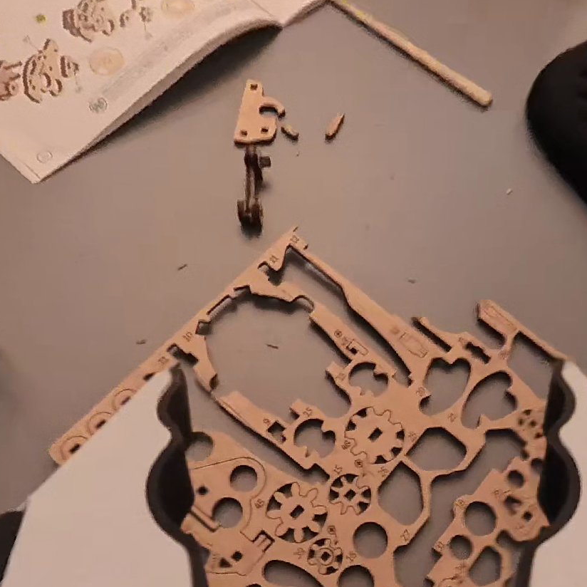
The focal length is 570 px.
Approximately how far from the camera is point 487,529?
0.647 feet

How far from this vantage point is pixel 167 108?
1.001ft

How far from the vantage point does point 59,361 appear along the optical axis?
235 mm

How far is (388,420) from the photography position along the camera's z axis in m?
0.218

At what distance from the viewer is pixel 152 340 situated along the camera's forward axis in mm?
240

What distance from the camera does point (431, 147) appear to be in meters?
0.297

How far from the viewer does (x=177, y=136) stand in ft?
0.973

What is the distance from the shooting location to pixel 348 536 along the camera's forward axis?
0.193 metres

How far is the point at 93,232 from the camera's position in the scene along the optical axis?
0.267 meters
